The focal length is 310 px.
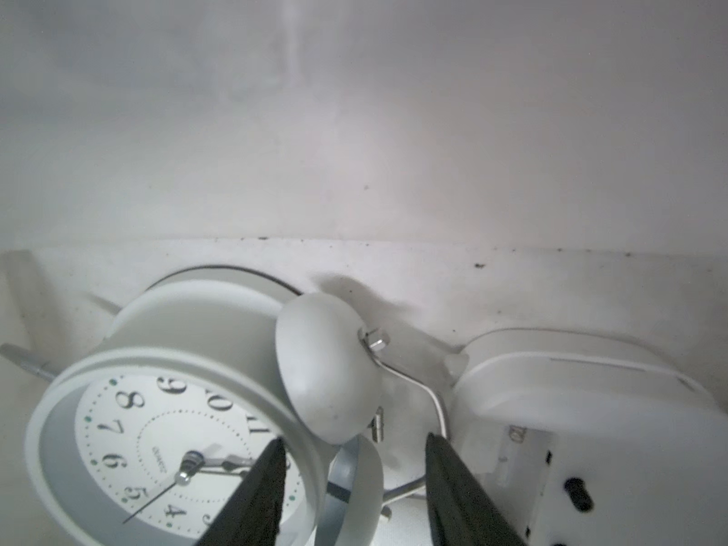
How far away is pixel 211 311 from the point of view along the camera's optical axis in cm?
11.7

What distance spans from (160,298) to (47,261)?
0.060m

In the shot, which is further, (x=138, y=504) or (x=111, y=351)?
(x=138, y=504)

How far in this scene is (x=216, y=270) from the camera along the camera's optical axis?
0.127 m

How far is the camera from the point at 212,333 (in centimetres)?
11.0

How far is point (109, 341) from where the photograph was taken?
0.107m

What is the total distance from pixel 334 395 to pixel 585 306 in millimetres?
102

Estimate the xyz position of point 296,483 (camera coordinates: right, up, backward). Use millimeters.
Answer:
(-25, -73, -114)

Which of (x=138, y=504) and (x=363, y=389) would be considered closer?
(x=363, y=389)

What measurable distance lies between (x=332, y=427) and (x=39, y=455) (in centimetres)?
10.9

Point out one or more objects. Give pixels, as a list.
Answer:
- white rounded box (604,426)

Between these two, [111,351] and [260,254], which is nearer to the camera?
[111,351]

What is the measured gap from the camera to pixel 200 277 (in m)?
0.123

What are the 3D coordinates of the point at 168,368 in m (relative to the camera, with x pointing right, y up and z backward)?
(-0.063, -0.028, -0.097)

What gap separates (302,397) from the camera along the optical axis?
0.096 m

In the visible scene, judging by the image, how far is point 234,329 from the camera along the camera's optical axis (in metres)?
0.113

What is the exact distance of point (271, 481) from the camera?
79 millimetres

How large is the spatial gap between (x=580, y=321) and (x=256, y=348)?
126mm
